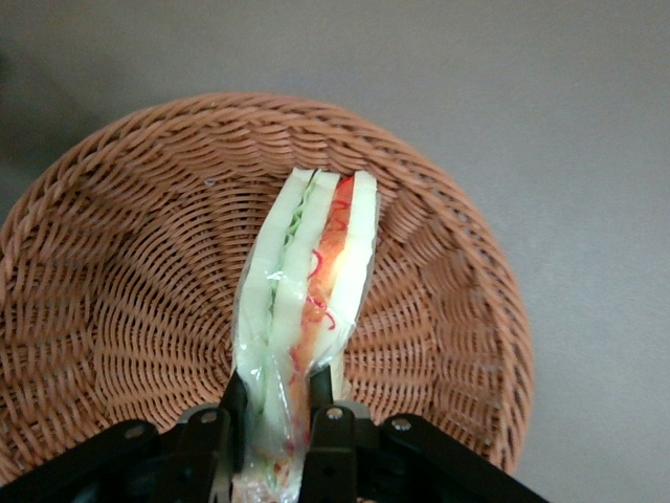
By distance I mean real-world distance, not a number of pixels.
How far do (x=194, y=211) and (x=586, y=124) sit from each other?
0.786 ft

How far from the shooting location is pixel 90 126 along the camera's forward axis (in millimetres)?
249

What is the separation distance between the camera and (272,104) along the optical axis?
19.2 cm

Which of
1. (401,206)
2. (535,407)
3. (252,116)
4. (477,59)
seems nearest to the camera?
(252,116)

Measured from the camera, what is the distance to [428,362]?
0.810 feet

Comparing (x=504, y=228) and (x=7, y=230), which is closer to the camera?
(x=7, y=230)

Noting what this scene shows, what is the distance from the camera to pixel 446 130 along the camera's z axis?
0.797ft

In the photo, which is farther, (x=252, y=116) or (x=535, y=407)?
(x=535, y=407)

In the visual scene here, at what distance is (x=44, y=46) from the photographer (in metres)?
0.24

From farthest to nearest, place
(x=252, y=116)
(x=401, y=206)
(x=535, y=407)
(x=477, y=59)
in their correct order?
(x=535, y=407), (x=477, y=59), (x=401, y=206), (x=252, y=116)

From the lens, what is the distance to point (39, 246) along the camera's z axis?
0.21m

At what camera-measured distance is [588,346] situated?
25.5cm

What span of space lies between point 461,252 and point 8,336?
0.24m

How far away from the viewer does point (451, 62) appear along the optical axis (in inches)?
9.40

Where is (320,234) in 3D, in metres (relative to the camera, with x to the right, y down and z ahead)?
(-0.006, -0.009, 0.154)

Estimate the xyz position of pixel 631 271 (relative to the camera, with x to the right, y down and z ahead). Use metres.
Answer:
(0.181, 0.009, 0.249)

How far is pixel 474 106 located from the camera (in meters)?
0.24

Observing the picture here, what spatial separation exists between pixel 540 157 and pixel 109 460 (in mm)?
254

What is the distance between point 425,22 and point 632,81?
126mm

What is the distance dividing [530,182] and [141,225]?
236 mm

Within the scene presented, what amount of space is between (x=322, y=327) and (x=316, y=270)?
2.0cm

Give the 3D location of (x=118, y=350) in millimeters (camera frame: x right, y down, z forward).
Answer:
(-137, 59, 253)

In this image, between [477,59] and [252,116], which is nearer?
[252,116]
